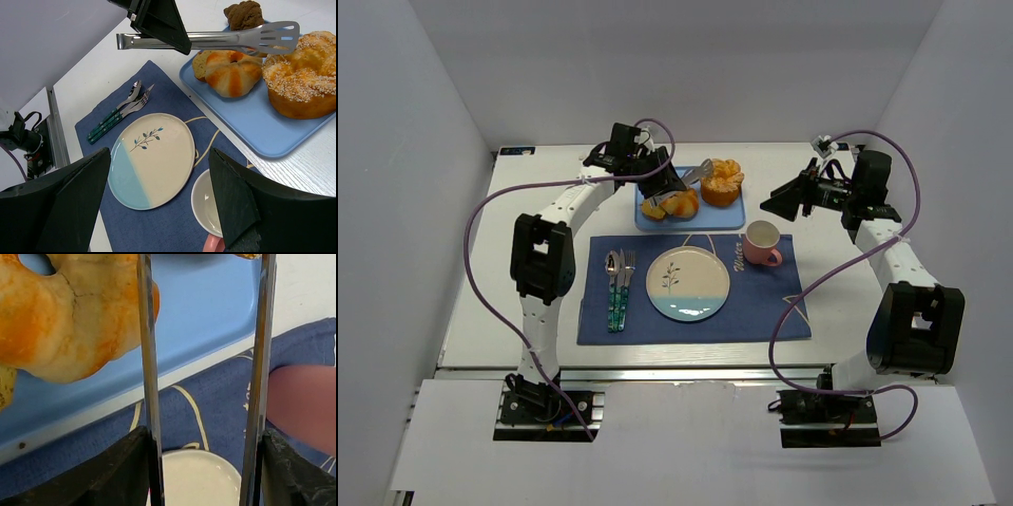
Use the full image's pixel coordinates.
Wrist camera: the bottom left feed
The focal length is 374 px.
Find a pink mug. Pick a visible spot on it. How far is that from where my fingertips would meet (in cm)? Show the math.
Where the fingertips would meet: at (205, 435), depth ≈ 14.9 cm
Pink mug: at (322, 411), depth ≈ 32.1 cm
Ahead = object depth - fingertip depth = 32.1 - 14.9 = 17.2 cm
Right of the fingertips ≈ 9.5 cm
Down from the fingertips ≈ -0.1 cm
Total distance = √(ahead² + right² + down²) = √(17.2² + 9.5² + (-0.1)²) = 19.6 cm
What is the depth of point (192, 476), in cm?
33.0
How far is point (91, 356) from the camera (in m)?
0.194
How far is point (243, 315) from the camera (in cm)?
33.6
